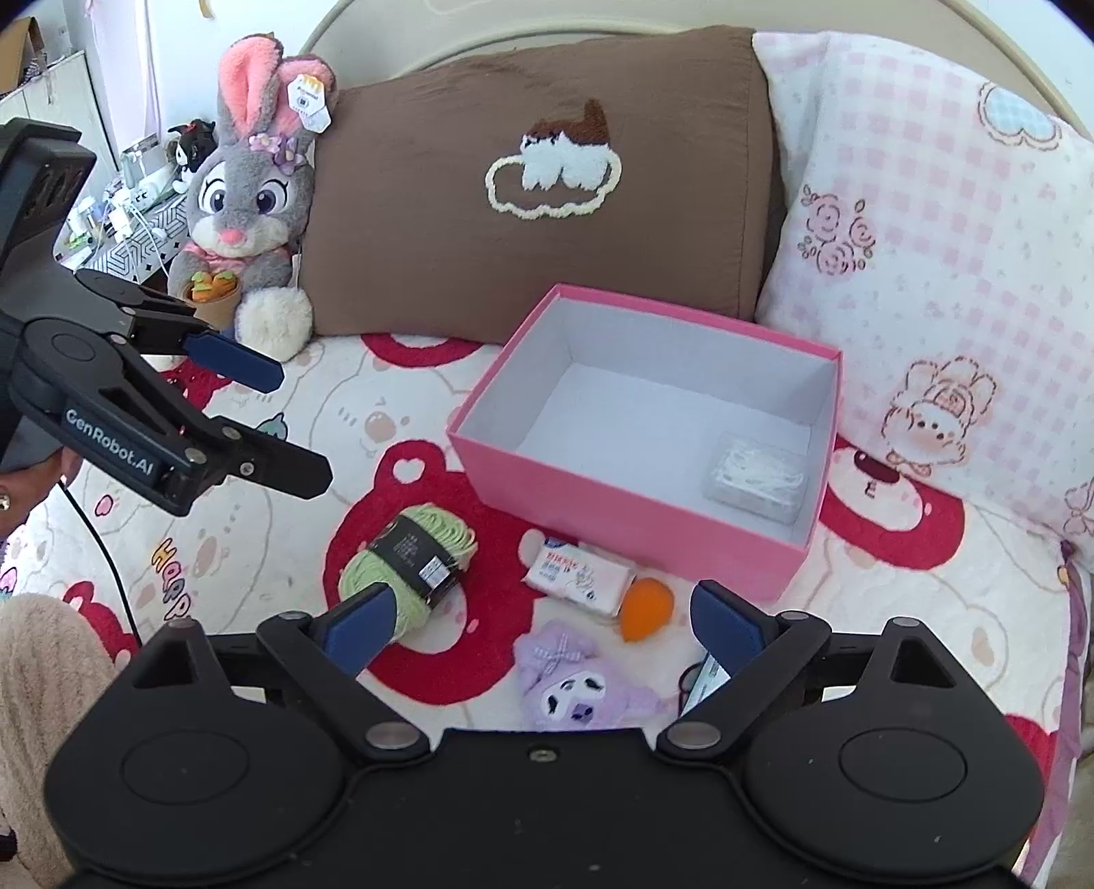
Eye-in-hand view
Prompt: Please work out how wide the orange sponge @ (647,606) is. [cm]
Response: The orange sponge @ (647,606): about 4.0 centimeters.

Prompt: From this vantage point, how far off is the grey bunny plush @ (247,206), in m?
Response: Roughly 0.530 meters.

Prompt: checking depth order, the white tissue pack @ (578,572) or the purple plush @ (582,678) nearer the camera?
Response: The purple plush is closest.

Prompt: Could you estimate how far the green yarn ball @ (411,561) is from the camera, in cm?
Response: It's 38.4 centimeters away.

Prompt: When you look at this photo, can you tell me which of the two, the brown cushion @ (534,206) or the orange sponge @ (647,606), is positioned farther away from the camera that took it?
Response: I'd go with the brown cushion.

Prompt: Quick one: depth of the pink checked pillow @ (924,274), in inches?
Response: Maybe 11.8 inches.

